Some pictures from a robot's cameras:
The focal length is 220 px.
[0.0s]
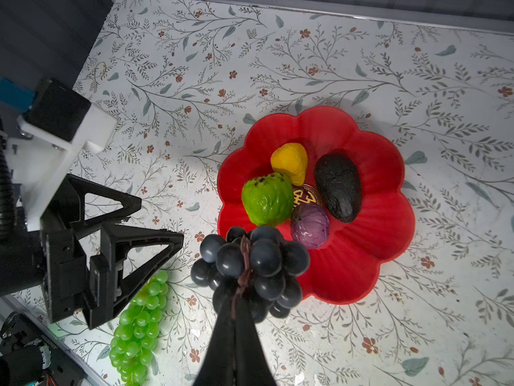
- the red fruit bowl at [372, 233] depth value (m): 0.304
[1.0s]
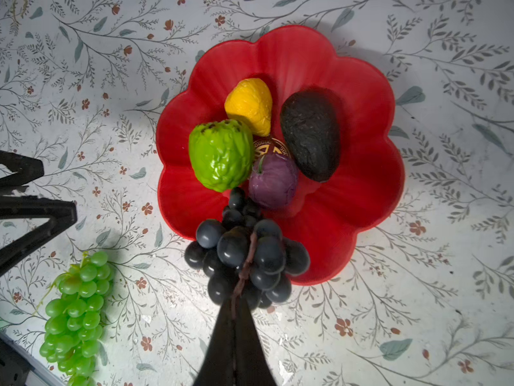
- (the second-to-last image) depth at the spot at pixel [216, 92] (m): 0.409
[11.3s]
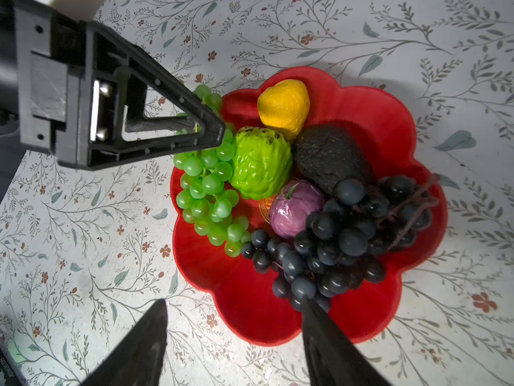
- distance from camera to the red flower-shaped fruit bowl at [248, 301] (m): 0.223
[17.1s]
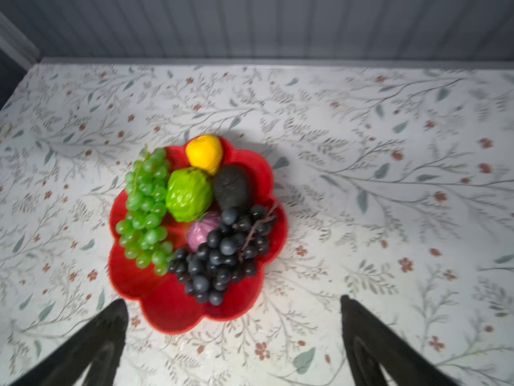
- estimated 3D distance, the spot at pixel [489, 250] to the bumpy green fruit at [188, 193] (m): 0.380
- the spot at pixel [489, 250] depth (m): 0.294
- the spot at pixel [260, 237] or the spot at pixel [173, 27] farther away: spot at pixel [173, 27]
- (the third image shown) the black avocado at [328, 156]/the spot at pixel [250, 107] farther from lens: spot at pixel [250, 107]
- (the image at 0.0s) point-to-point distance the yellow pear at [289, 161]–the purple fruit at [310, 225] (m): 0.086
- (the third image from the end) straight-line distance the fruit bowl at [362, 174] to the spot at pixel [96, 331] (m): 0.374
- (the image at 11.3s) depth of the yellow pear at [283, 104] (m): 0.212
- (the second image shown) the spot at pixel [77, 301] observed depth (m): 0.247
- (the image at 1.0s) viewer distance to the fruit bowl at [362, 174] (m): 0.230
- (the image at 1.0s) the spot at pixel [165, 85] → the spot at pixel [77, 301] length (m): 0.289
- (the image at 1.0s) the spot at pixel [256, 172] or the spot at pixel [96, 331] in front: spot at pixel [256, 172]
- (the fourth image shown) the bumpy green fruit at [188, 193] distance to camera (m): 0.285
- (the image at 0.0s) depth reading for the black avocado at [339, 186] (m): 0.292
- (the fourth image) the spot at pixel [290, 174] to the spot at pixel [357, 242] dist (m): 0.131
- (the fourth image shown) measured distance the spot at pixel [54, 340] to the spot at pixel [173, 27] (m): 0.575
